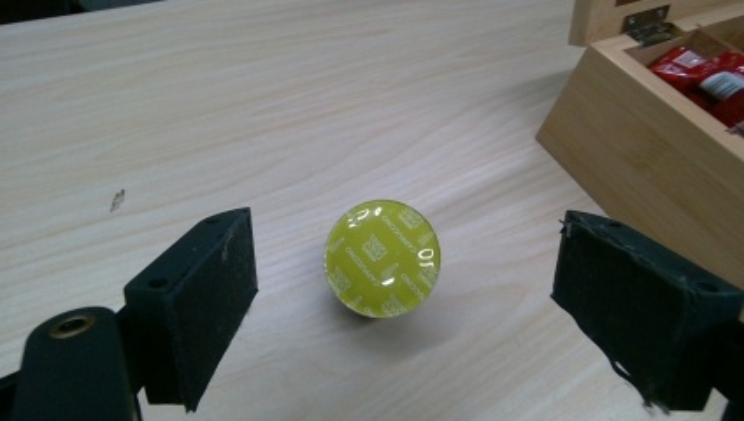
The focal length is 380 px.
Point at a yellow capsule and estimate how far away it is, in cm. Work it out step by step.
Position in the image: (383, 258)
Opposite edges: (382, 200), (382, 318)
Size in pixels = 318 - 200 = 118 px
True size ≈ 5.3 cm
Depth = focal length × true size / size in pixels = 380 × 5.3 / 118 = 17.1 cm
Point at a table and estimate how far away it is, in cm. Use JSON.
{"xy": [265, 106], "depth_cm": 27.5}
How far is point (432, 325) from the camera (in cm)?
19.2
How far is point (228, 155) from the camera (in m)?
0.247
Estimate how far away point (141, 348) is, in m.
0.065
